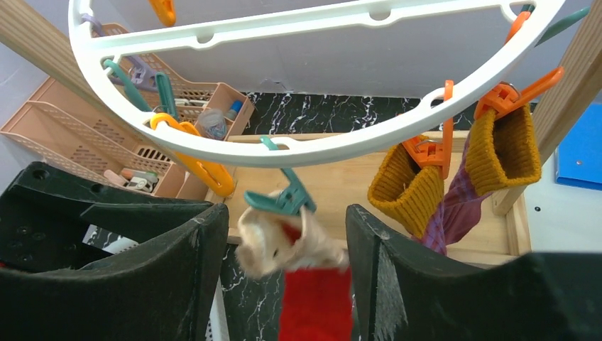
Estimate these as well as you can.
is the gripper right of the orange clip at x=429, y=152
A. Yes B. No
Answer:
B.
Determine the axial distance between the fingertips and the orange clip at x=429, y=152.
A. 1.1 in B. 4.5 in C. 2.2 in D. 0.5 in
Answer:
C.
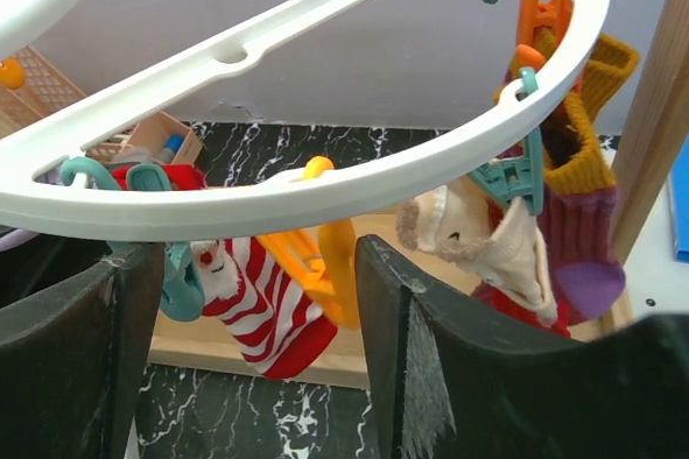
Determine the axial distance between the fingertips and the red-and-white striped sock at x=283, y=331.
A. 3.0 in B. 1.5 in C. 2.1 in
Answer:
C.
